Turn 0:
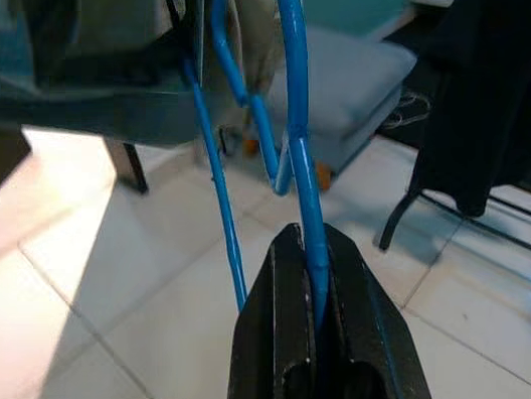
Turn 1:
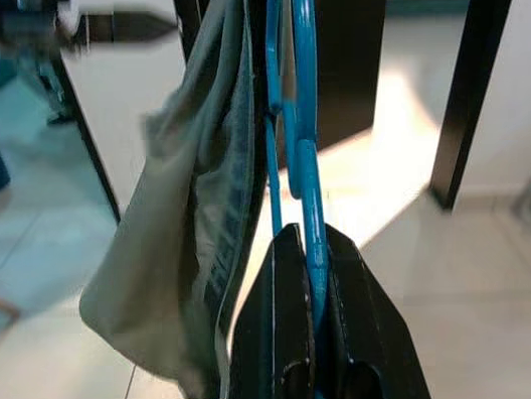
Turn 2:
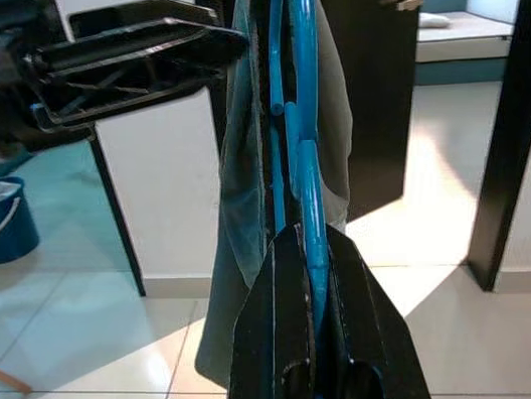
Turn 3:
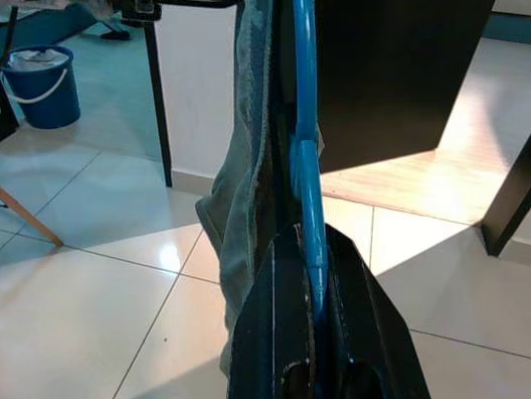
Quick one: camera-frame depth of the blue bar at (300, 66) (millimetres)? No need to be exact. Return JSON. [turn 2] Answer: {"answer_mm": 95}
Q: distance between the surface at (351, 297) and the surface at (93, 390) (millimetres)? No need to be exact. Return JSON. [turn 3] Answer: {"answer_mm": 1047}
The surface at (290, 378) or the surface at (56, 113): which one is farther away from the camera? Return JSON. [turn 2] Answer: {"answer": "surface at (56, 113)"}
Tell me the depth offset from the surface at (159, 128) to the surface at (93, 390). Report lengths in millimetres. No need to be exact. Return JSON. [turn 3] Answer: {"answer_mm": -314}
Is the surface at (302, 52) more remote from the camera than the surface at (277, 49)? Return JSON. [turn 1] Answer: {"answer": false}
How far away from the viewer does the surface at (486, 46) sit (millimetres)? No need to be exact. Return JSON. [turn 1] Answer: {"answer_mm": 976}
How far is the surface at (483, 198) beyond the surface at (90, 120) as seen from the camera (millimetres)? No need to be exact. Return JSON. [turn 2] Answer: {"answer_mm": 995}
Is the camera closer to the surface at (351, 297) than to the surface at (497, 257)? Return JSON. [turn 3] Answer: {"answer": true}
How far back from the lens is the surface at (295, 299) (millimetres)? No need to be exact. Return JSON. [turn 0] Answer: {"answer_mm": 74}
